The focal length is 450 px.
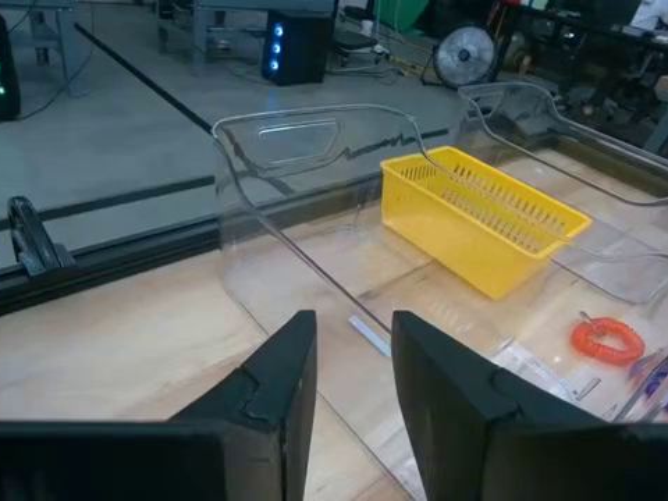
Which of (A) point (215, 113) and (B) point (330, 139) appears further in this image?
(A) point (215, 113)

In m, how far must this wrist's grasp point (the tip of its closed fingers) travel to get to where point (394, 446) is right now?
0.157

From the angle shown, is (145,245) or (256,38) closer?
(145,245)

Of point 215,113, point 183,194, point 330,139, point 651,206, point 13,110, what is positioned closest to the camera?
point 330,139

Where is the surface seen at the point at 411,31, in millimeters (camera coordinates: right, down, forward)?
(907, -2597, 5378)

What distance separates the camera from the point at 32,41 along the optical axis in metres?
2.562

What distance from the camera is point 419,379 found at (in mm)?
85

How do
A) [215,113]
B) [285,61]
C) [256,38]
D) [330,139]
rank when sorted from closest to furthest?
1. [330,139]
2. [215,113]
3. [285,61]
4. [256,38]

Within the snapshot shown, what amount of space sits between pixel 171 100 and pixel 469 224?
2.860m

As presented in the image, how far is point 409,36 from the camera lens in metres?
5.167

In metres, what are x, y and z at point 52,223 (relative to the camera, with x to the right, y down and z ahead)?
(-1.041, -0.100, 1.612)

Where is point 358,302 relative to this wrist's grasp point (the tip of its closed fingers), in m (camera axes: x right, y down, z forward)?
(0.012, 0.018, 0.218)

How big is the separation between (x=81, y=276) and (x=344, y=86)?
3753mm

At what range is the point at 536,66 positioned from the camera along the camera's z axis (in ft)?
14.183

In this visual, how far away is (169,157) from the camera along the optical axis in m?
2.193

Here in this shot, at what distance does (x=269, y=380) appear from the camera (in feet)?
0.228

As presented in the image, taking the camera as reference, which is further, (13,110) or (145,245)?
(13,110)

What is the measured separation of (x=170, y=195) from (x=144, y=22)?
315.2cm

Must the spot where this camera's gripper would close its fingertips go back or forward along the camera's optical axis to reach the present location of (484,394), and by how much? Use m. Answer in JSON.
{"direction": "back", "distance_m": 0.043}

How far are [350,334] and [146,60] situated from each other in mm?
3675

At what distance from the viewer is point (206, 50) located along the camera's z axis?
3.589 meters

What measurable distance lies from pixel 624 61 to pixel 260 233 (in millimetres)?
4141

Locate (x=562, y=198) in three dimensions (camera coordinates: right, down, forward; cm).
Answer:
(28.0, -6.4, 56.2)

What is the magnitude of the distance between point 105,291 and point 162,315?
43 millimetres

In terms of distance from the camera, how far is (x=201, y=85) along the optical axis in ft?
10.282

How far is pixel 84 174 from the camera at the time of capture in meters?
1.922

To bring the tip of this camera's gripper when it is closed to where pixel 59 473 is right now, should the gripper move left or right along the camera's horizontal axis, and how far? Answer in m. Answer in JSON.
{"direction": "left", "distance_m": 0.028}
